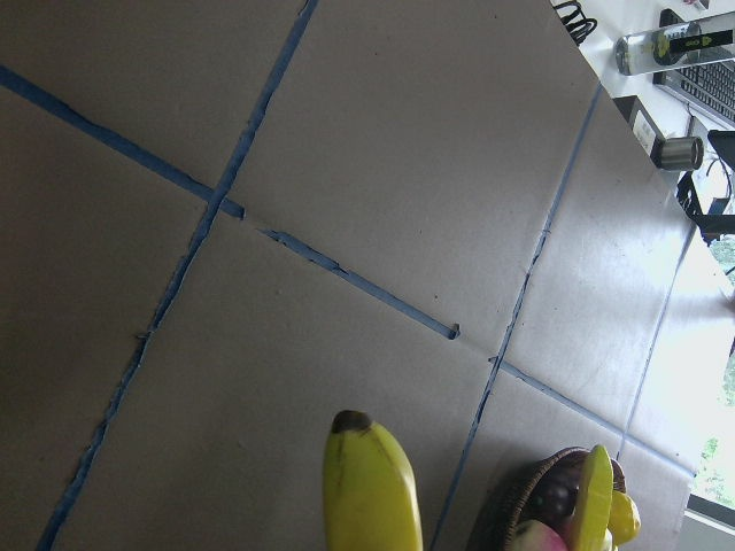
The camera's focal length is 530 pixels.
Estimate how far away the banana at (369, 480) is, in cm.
28.0
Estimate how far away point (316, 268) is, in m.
0.46
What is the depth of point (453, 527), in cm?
61.5
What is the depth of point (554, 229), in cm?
67.9
